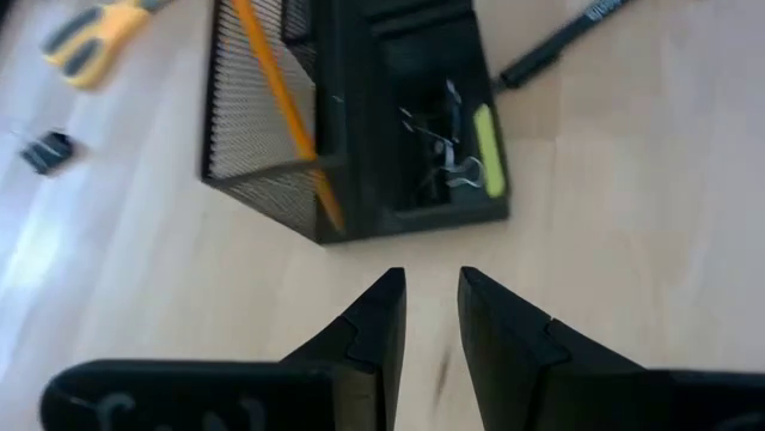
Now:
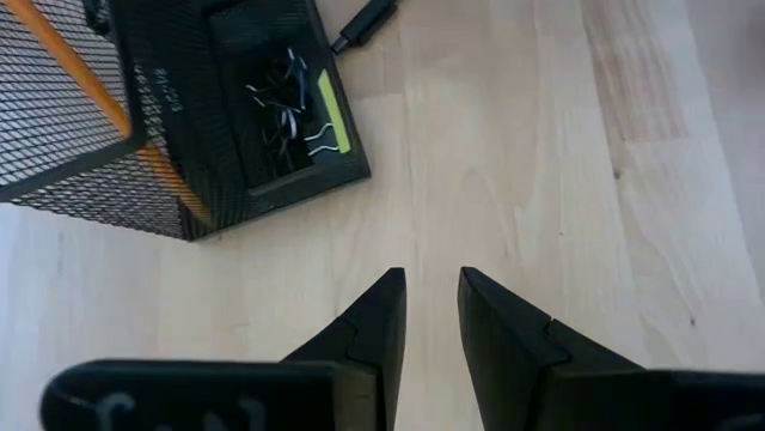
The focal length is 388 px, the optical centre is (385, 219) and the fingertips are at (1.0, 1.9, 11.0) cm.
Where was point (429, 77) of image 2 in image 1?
[583, 128]
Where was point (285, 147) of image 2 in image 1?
[432, 176]
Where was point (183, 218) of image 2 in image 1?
[318, 219]
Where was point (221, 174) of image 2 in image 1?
[364, 189]
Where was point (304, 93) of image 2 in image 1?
[458, 126]
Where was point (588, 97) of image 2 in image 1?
out of view
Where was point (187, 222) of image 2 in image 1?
[320, 224]
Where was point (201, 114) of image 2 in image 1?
[363, 132]
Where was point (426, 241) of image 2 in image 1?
[556, 292]
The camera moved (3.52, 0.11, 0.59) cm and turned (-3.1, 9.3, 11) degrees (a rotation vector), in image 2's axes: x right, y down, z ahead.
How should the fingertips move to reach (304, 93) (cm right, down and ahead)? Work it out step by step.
Match in image 1: (458, 126)
Lens distortion: small
With the camera's turn undone = (458, 126) rotated by (3.1, -9.3, -11) degrees = (374, 99)
Shift in x = 374 − 304 = 70 px
Pixels from centre = 374 − 385 = -11 px
Depth = (focal length × move right − pixels from centre × move ahead) / shift = (388 × 3.52 − (-11) × 0.59) / 70 = (1365.76 − (-6.49)) / 70 = 1372.25 / 70 = 19.6 cm
Right of the camera = (x − centre x) × depth / focal length = (304 − 385) × 19.6 / 388 = -4.1 cm
Down from the camera = (y − centre y) × depth / focal length = (93 − 219) × 19.6 / 388 = -6.4 cm
Offset = (right, down, depth) − fingertips = (-4.1, -6.4, 19.6) − (1.0, 1.9, 11.0) = (-5.1, -8.3, 8.6) cm
Between the fingers? no
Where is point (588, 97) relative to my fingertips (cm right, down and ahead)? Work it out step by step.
Match in image 1: out of view, so can't triangulate
Depth by eye ≈ 18.9 cm
Right of the camera = (x − centre x) × depth / focal length = (588 − 385) × 18.9 / 388 = 9.9 cm
Down from the camera = (y − centre y) × depth / focal length = (97 − 219) × 18.9 / 388 = -5.9 cm
Offset = (right, down, depth) − fingertips = (9.9, -5.9, 18.9) − (1.0, 1.9, 11.0) = (8.9, -7.8, 7.9) cm
Between the fingers? no
